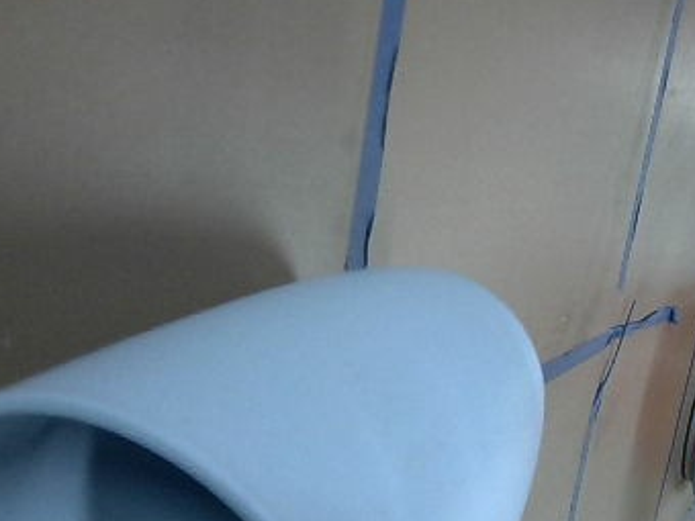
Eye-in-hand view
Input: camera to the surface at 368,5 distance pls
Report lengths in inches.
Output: ~8.6 inches
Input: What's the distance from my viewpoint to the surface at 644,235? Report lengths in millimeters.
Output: ~461 millimeters
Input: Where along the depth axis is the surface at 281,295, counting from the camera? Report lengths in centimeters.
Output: ~15.7 centimeters
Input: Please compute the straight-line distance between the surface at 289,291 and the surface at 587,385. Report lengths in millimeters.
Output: ~309 millimeters
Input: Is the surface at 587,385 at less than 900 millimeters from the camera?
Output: yes
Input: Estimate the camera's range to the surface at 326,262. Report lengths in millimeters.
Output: ~227 millimeters
